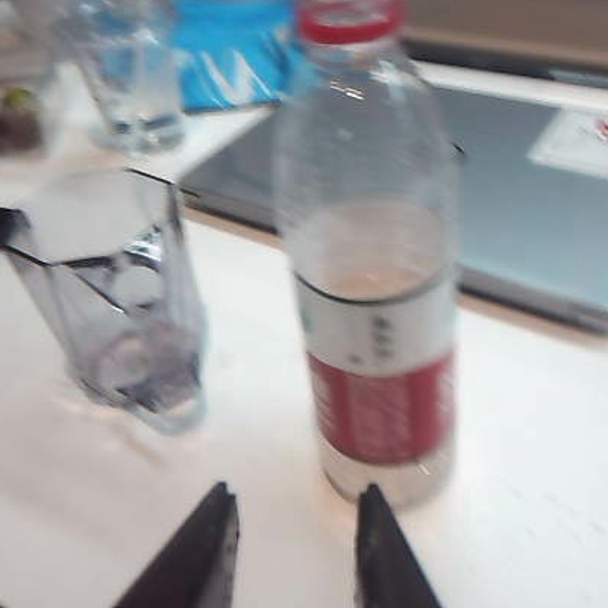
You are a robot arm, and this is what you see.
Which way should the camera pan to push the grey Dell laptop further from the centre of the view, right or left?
left
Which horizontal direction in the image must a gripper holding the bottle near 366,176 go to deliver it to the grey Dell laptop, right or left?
right
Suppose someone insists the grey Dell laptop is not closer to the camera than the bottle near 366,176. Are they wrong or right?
right
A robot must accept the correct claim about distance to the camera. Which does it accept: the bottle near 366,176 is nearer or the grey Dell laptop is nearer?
the bottle is nearer
